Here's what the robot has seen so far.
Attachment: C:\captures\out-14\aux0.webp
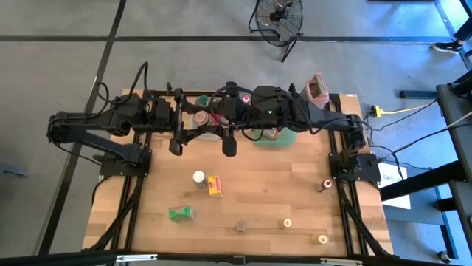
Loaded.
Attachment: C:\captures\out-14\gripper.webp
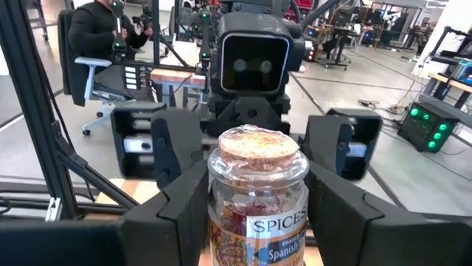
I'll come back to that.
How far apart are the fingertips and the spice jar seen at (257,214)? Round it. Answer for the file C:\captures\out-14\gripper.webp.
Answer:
About 3 cm
